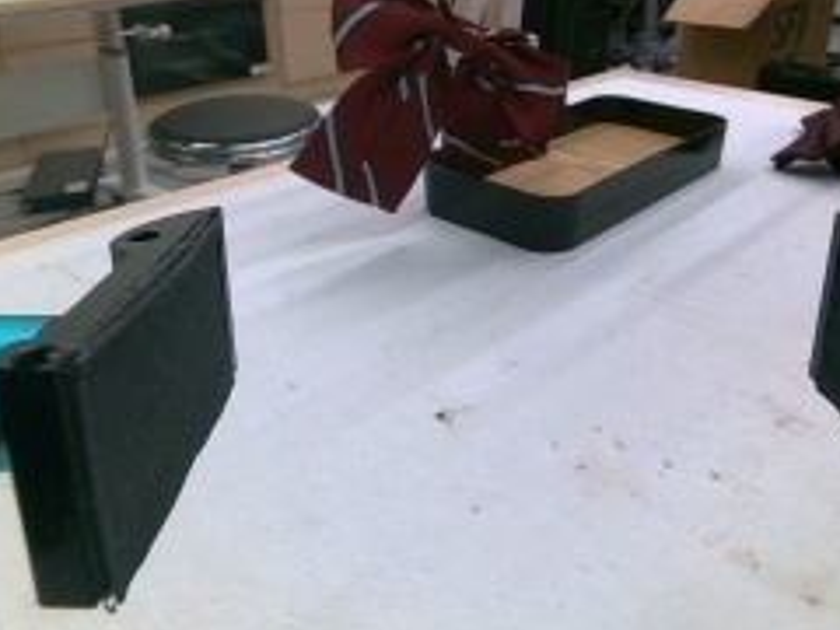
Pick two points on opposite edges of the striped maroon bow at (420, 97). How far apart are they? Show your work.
Actual span ≈ 9.9 cm
Edges: (369, 202), (461, 17)
Apparent span = √((461 − 369)² + (202 − 17)²) = 207 px
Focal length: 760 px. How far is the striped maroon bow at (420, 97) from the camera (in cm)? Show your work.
Depth = focal length × actual span / apparent span = 760 × 9.9 / 207 = 36.3 cm
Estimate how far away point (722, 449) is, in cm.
24.4
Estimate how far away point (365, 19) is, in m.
0.335
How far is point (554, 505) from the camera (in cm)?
22.2
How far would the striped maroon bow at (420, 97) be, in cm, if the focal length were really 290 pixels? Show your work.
Depth = focal length × actual span / apparent span = 290 × 9.9 / 207 = 13.9 cm
